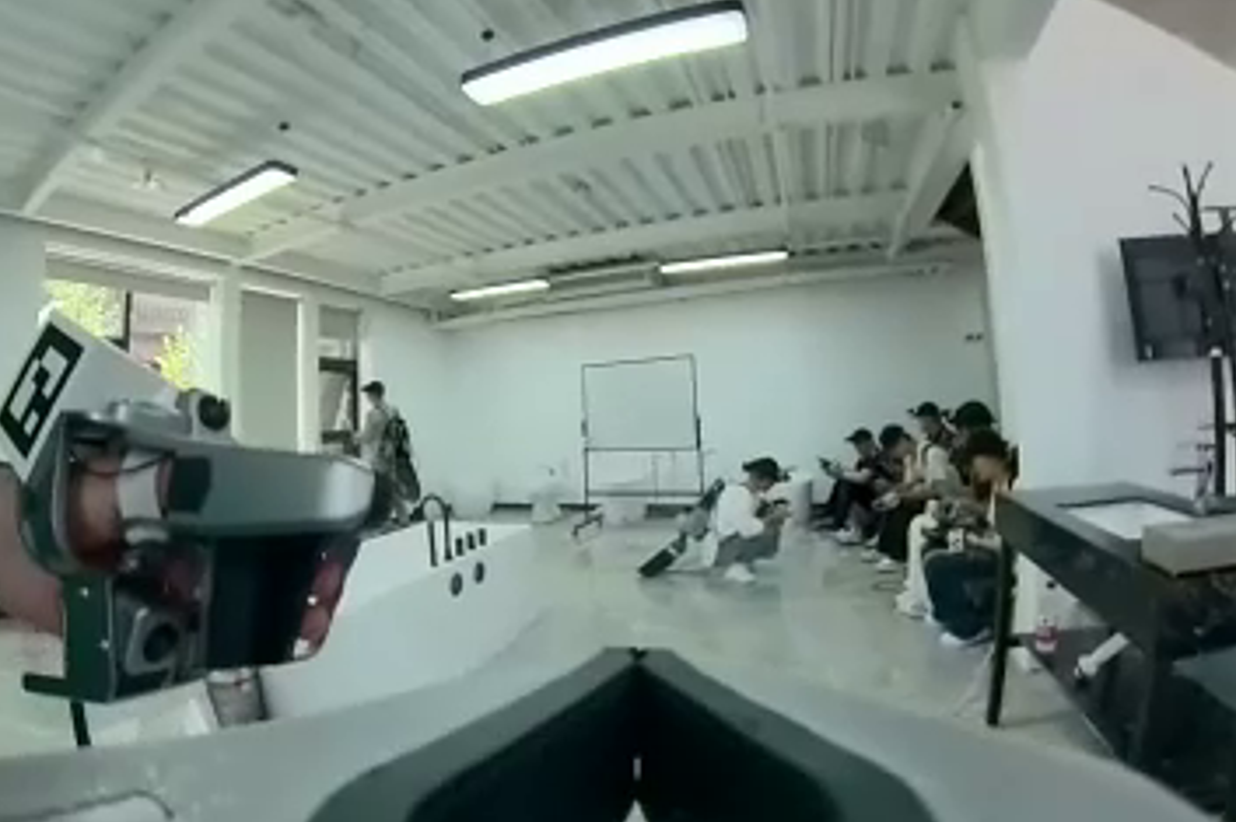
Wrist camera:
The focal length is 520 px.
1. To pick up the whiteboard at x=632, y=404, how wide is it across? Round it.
1.0 meters
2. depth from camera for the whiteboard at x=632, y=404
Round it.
4.9 meters
